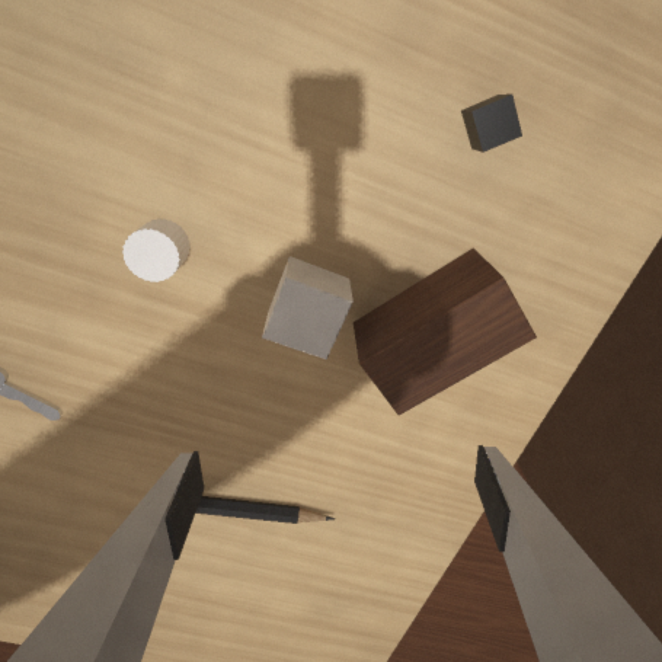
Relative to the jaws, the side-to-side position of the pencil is 0.052 m to the left.
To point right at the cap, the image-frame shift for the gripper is up.
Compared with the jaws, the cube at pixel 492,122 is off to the right.
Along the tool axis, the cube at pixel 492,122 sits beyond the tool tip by 0.131 m.
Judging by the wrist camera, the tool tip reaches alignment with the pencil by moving down.
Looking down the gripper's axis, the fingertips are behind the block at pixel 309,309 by 0.114 m.
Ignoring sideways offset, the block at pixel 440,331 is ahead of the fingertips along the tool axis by 0.102 m.
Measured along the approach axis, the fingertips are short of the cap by 0.123 m.
